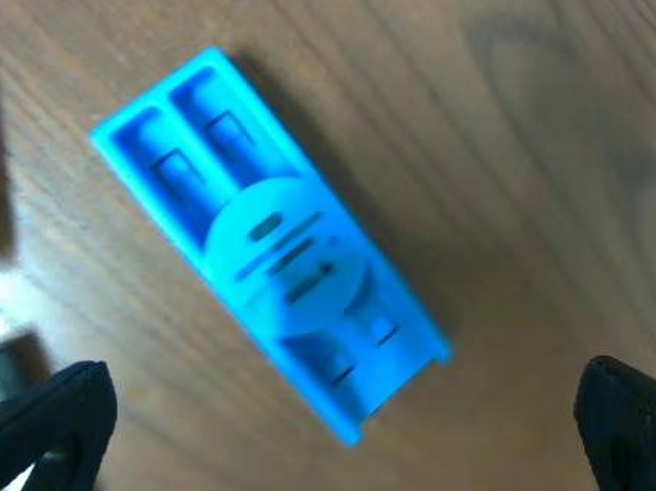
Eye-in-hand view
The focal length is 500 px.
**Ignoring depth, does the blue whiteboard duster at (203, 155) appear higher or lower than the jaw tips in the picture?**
higher

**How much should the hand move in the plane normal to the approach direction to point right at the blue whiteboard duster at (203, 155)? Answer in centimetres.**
5 cm left; 2 cm up

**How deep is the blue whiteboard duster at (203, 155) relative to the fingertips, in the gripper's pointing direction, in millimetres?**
84 mm

